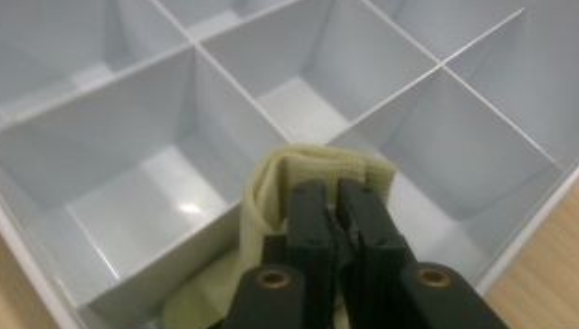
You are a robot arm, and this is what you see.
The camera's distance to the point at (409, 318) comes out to 6 cm.
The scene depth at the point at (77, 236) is 16 cm.
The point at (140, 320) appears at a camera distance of 14 cm.
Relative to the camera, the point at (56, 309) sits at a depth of 8 cm.
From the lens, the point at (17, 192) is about 14 cm away.
